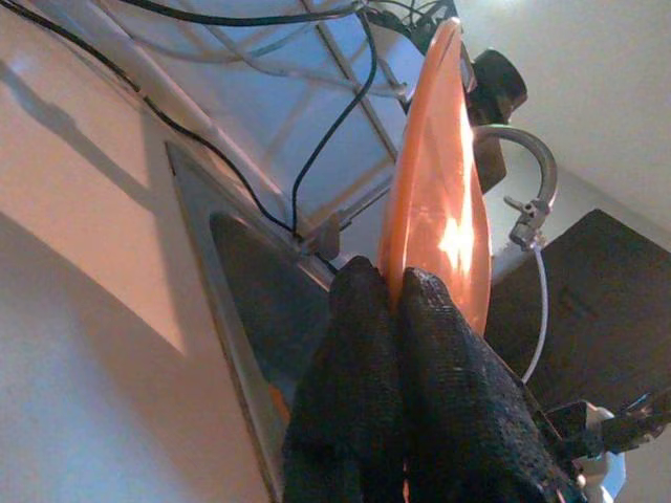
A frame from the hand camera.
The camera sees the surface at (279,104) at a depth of 20.2 in.
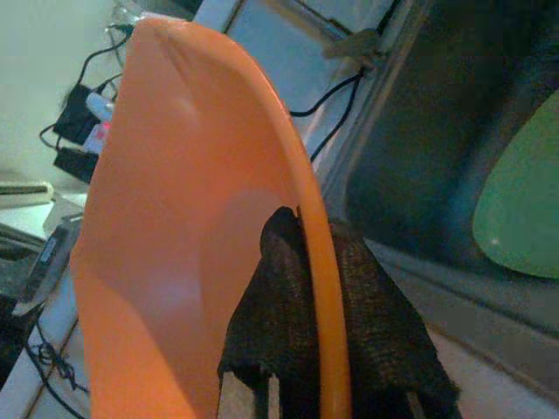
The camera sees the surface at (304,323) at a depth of 2.4 in.
